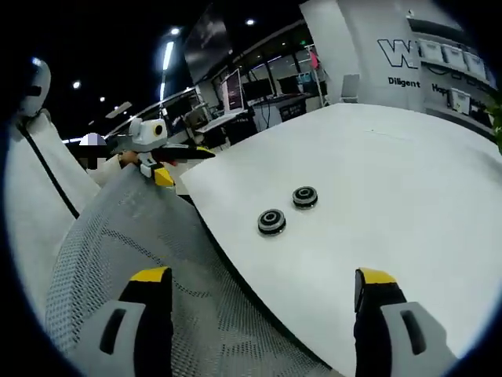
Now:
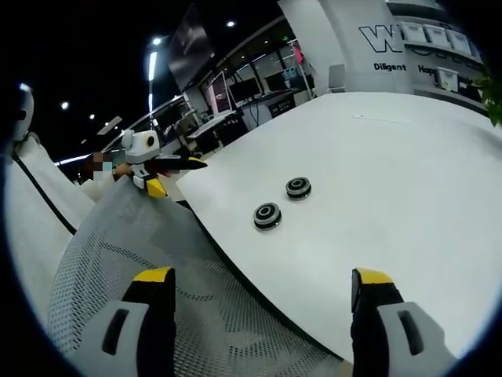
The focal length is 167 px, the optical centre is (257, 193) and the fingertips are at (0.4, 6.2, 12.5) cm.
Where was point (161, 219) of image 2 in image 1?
[165, 211]
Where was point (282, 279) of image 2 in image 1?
[284, 285]
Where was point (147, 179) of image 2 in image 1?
[155, 168]
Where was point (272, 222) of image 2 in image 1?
[277, 229]
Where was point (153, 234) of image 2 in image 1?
[156, 225]
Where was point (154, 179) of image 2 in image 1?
[162, 168]
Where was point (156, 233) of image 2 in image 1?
[159, 225]
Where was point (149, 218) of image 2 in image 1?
[153, 209]
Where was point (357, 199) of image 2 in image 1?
[362, 211]
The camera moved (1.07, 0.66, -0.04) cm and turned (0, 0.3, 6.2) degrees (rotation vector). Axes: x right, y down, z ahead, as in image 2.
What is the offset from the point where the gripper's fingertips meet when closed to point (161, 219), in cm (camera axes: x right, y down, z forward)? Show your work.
Match in image 1: (165, 211)
Lens distortion: too large to triangulate
Estimated depth ≈ 28.3 cm
Right of the camera ≈ -18.6 cm
Down from the camera ≈ 5.1 cm
From the fingertips = (right, down, depth) - fingertips = (-18.6, 5.1, 28.3) - (0.4, 6.2, 12.5) = (-19.0, -1.1, 15.8) cm
Between the fingers? no
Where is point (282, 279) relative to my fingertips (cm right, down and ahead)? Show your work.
Match in image 1: (284, 285)
Lens distortion: large, but it mostly cancels out here
With the camera's turn undone = (284, 285) rotated by (0, -0.3, -6.2) degrees = (293, 282)
Shift in x = 293 - 282 = 11 px
Pixels from centre = 293 - 257 = 36 px
Depth = (focal length * move right - pixels from centre * move ahead) / shift = (167 * 1.07 - 36 * (-0.04)) / 11 = (178.69 - (-1.44)) / 11 = 180.13 / 11 = 16.4 cm
Right of the camera ≈ 2.7 cm
Down from the camera ≈ 9.4 cm
From the fingertips = (right, down, depth) - fingertips = (2.7, 9.4, 16.4) - (0.4, 6.2, 12.5) = (2.3, 3.2, 3.9) cm
Between the fingers? no
